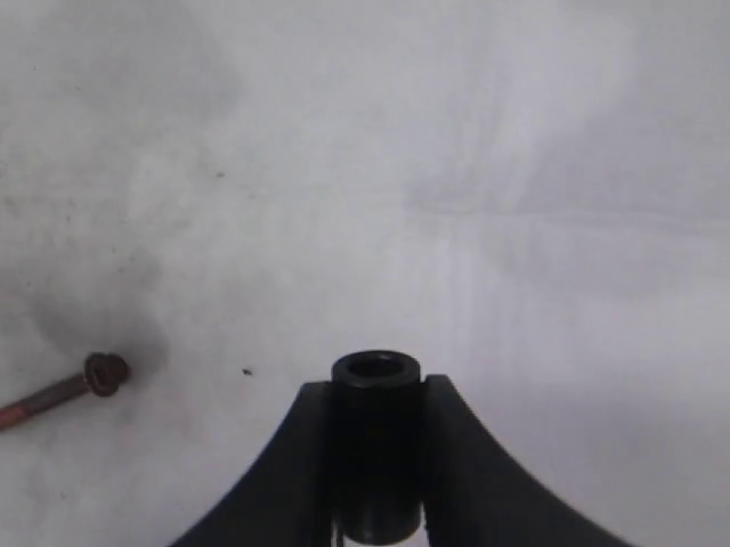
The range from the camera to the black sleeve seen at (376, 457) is 99 mm.
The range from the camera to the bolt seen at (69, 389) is 239 mm.
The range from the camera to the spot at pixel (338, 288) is 237 mm.
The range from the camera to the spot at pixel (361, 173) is 235 mm.
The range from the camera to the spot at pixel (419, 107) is 233 mm.
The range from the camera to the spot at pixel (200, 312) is 243 mm.
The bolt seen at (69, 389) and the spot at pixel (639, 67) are 271 mm apart.
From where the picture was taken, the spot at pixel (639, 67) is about 224 mm away.
